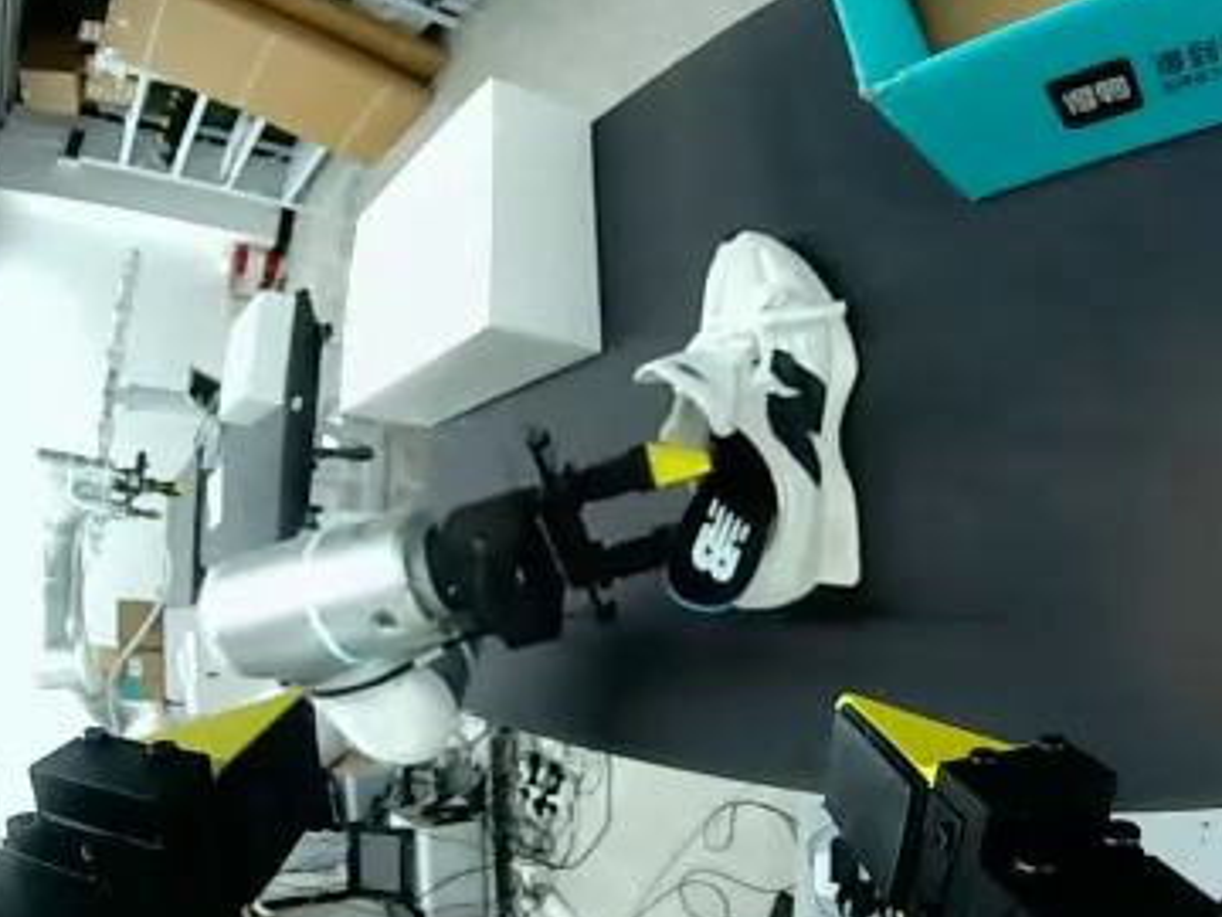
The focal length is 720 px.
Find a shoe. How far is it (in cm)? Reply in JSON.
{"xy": [765, 375], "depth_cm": 47.8}
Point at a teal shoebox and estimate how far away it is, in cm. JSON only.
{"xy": [1023, 79], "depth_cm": 29.8}
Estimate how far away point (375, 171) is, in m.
3.699
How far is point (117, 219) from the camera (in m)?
4.081
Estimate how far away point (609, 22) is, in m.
2.160
